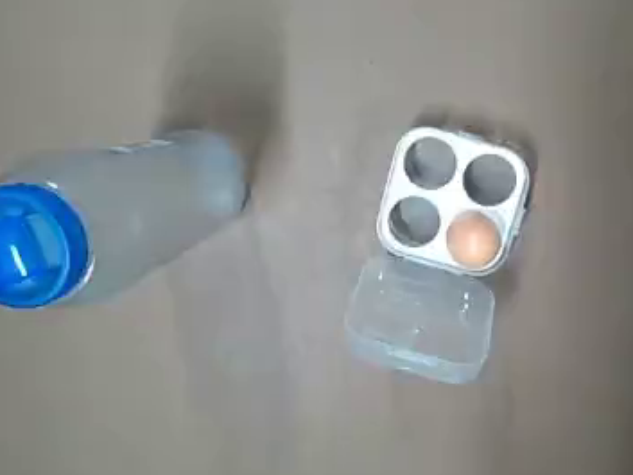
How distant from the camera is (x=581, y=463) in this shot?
0.58m

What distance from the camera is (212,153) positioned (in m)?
0.55

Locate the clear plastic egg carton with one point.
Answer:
(422, 321)

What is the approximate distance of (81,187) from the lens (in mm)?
390

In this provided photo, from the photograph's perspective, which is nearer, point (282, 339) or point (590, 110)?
point (590, 110)

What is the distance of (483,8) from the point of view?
1.714 ft

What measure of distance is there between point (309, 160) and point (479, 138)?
0.14m

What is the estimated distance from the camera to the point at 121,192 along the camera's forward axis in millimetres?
414

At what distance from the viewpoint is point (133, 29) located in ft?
1.91

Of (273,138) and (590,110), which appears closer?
(590,110)

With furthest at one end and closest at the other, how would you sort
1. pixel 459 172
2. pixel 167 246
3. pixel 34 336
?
pixel 34 336 > pixel 459 172 > pixel 167 246

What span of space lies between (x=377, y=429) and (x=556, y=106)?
12.36 inches

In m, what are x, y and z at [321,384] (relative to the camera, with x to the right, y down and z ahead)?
(0.006, 0.130, 0.612)

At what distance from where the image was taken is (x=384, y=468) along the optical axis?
24.24 inches

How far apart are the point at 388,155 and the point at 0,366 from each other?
15.98 inches

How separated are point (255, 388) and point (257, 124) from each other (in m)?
0.23

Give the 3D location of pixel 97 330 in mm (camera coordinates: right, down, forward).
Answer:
(-192, 84, 645)

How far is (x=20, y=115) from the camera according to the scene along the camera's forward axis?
0.62m
